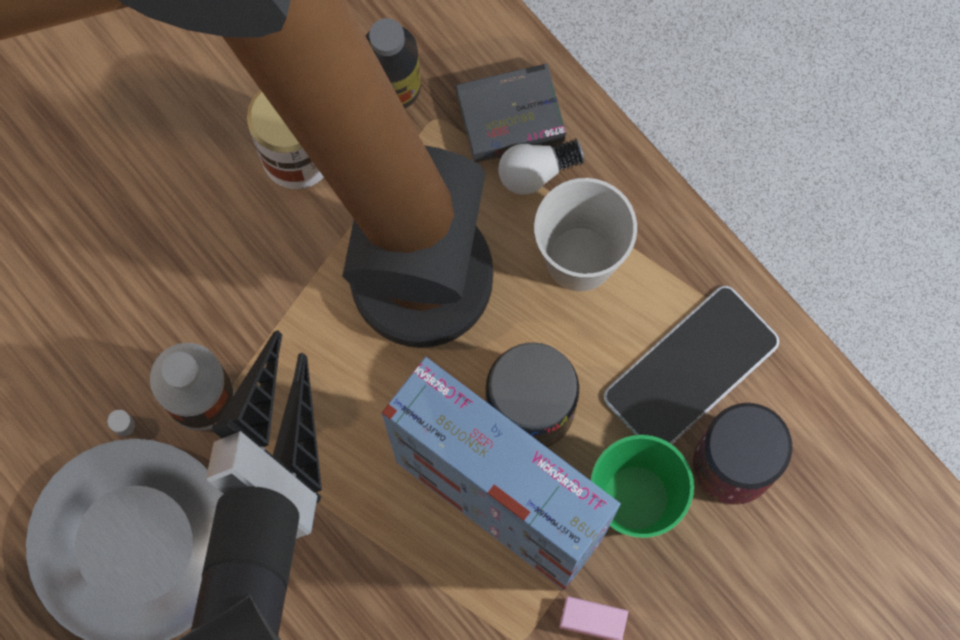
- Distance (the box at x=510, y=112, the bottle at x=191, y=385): 0.4m.
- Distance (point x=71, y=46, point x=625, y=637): 0.7m.
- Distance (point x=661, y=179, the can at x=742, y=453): 0.3m.
